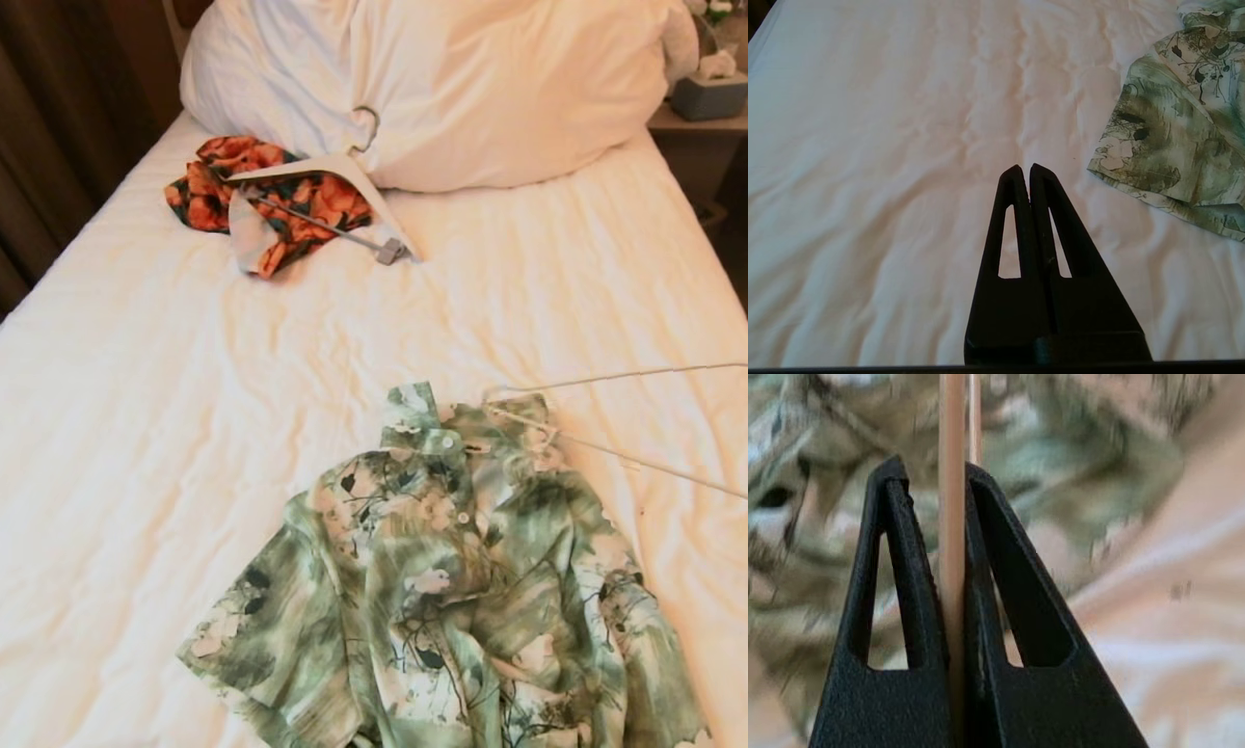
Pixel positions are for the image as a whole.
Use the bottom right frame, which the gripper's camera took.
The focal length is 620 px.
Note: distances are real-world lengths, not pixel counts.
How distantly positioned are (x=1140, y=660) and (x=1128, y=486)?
3.77 inches

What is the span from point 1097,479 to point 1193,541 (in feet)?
0.198

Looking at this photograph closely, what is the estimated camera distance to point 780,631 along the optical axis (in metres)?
0.356

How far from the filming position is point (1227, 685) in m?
0.319

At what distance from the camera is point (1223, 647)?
326 millimetres

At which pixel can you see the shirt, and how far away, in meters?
[843,443], 0.419 meters

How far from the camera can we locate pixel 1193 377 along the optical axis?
350mm

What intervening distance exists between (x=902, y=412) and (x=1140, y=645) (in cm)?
20.5

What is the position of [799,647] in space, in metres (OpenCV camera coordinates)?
(-0.121, 0.053, 0.367)

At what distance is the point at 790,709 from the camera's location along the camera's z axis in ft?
1.207

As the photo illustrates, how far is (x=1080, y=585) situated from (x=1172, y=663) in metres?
0.060

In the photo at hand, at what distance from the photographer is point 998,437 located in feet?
1.347

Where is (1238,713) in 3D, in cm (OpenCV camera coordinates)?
(10.8, 6.9, 31.3)

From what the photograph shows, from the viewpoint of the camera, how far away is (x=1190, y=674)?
12.77 inches

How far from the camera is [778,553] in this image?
366 millimetres
